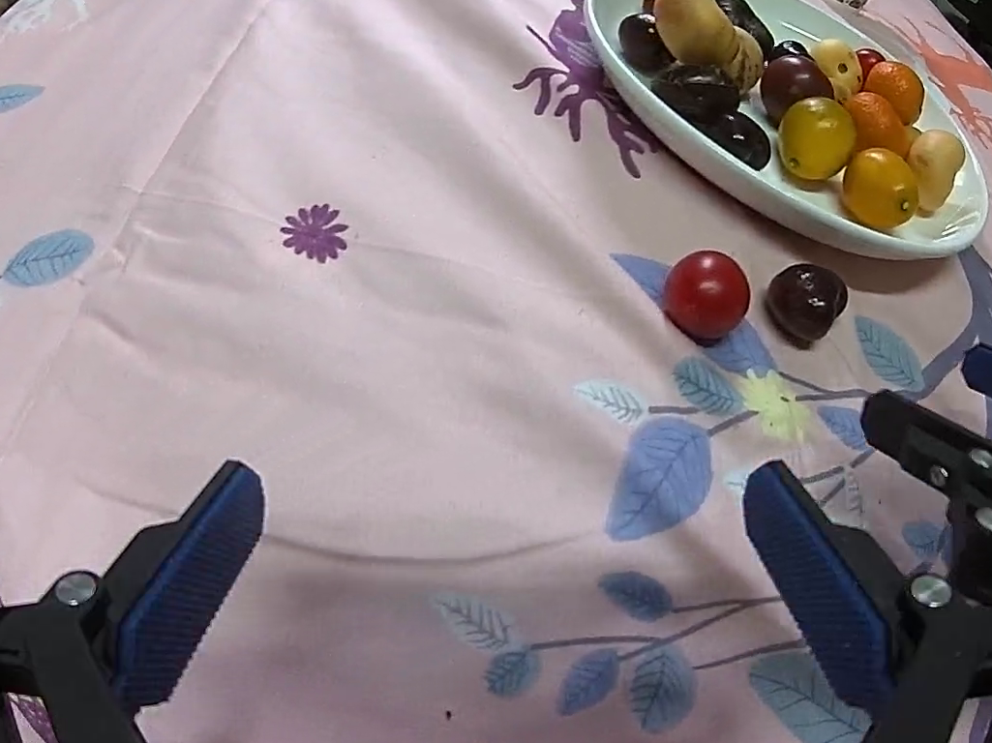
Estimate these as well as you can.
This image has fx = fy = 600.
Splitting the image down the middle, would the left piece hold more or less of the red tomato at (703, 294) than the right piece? less
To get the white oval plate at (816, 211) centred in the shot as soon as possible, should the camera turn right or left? right
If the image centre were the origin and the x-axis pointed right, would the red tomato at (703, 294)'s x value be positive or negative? positive
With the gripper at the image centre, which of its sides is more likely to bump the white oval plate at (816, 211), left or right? right
